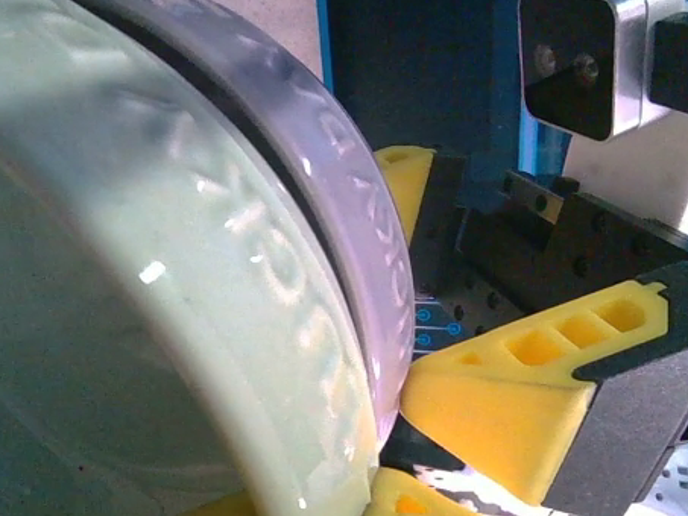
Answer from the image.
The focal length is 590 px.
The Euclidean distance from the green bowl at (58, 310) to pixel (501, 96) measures 614 mm.
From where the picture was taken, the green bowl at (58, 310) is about 108 mm away.
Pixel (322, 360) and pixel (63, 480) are 82 mm apart.
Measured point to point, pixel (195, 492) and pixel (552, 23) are 163 mm apart.
